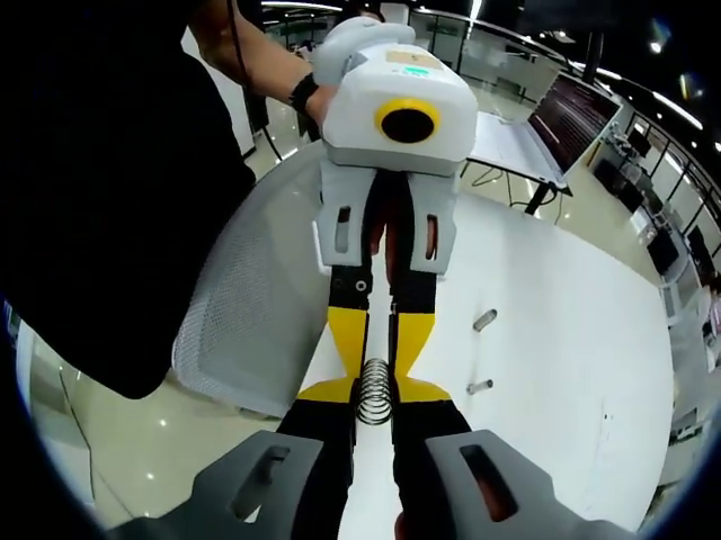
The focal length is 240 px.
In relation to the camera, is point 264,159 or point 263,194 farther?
point 264,159

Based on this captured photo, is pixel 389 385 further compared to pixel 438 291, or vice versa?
pixel 438 291

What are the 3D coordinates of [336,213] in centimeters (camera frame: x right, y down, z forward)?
(-1.8, -3.4, 12.8)

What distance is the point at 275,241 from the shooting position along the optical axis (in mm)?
322

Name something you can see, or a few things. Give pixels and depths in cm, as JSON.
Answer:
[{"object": "spring", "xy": [374, 389], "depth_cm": 11.1}]

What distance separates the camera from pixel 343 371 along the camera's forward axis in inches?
11.91

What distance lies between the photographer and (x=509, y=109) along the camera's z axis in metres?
3.004

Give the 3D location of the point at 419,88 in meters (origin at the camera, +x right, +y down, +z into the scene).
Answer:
(0.019, -0.072, 0.070)

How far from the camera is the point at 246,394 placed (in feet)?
0.700

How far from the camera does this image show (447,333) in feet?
1.106

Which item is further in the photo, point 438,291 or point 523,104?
point 523,104

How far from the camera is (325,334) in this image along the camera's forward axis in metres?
0.334

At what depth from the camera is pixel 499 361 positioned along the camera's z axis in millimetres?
312

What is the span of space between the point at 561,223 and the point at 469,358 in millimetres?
2209

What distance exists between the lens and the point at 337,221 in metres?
0.128

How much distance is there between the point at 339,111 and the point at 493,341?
1.201 ft

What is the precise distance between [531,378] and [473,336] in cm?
12.9

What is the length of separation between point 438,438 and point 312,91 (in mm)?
256
